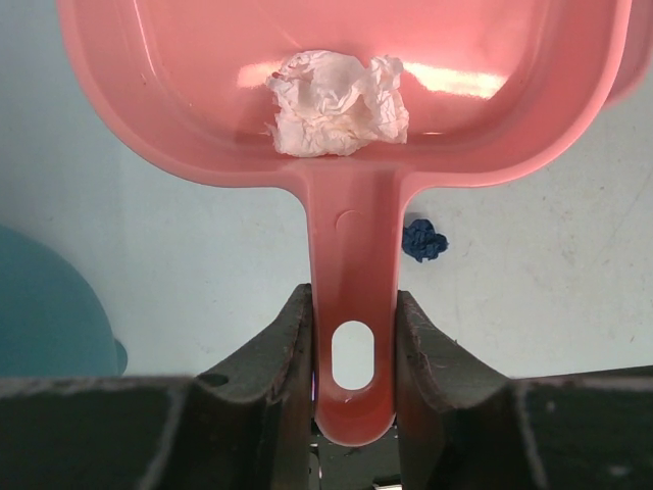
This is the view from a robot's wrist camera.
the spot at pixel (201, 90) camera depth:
0.136 m.
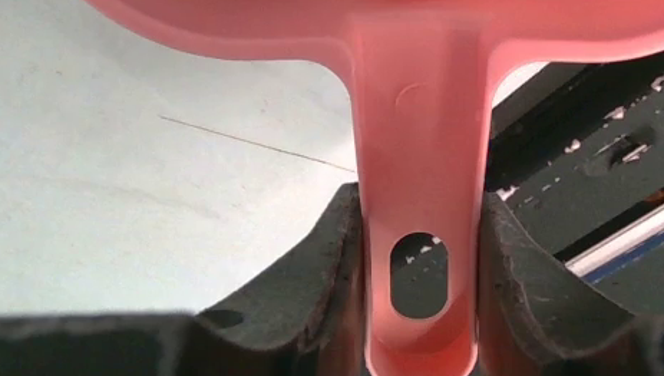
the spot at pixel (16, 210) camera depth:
0.232 m.
